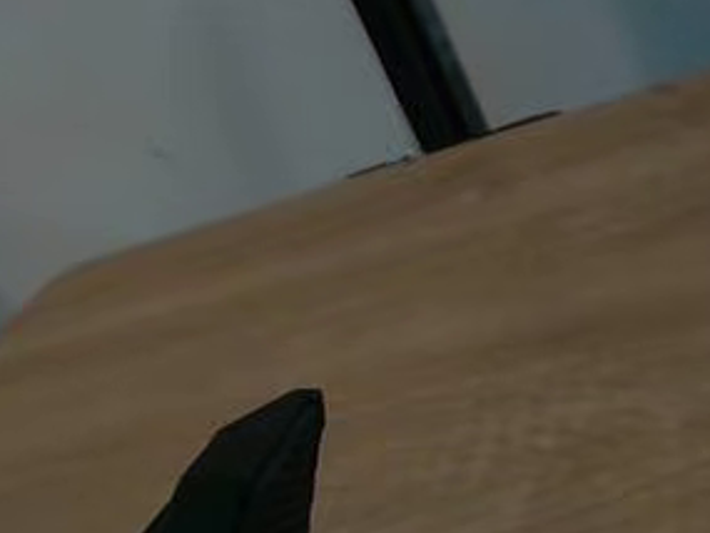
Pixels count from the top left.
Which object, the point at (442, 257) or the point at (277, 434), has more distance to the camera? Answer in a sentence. The point at (442, 257) is farther.
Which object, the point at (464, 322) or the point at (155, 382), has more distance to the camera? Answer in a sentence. The point at (155, 382) is farther.
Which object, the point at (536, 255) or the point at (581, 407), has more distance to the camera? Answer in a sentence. The point at (536, 255) is farther.
